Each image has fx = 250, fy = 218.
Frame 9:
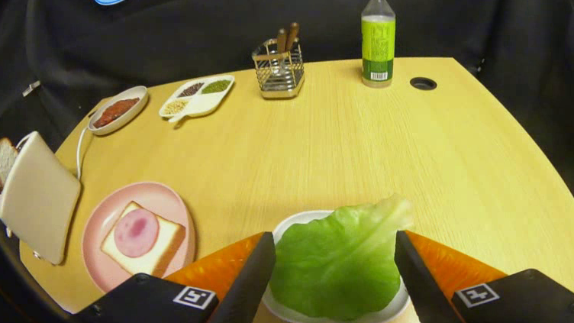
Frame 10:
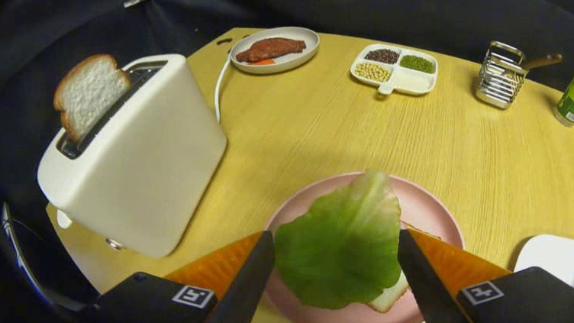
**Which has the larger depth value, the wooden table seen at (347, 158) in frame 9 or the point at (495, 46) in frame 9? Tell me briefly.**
I think the point at (495, 46) in frame 9.

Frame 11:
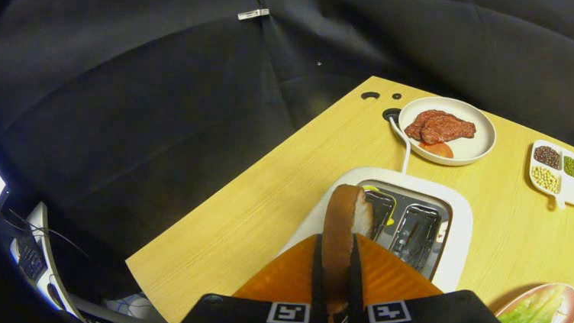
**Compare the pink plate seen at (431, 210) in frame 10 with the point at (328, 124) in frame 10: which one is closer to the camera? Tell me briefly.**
Closer: the pink plate seen at (431, 210) in frame 10

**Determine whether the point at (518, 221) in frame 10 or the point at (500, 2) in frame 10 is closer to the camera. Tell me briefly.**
The point at (518, 221) in frame 10 is nearer.

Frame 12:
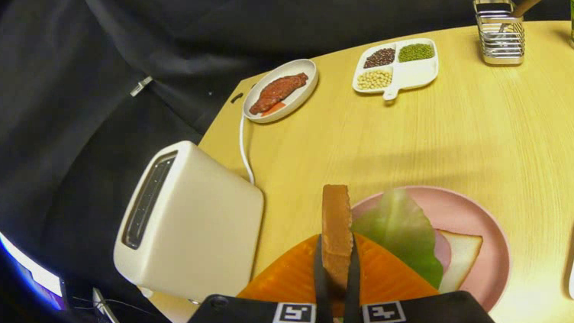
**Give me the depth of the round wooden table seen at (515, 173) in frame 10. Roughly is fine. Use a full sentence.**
The camera is 24 cm from the round wooden table seen at (515, 173) in frame 10.

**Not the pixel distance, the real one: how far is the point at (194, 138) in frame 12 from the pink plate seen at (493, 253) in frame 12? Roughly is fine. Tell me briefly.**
They're about 111 cm apart.

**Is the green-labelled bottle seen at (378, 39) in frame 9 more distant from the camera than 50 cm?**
nope

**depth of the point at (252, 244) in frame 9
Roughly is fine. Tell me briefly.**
14 cm, roughly.

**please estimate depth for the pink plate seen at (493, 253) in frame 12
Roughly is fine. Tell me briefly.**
About 16 cm.

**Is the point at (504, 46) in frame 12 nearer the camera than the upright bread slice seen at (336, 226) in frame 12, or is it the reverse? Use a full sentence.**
The closer one is the upright bread slice seen at (336, 226) in frame 12.

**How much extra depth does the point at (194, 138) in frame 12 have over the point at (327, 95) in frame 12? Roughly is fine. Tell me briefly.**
58 cm.

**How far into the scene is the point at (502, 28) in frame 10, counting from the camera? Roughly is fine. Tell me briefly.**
That's 34 cm.

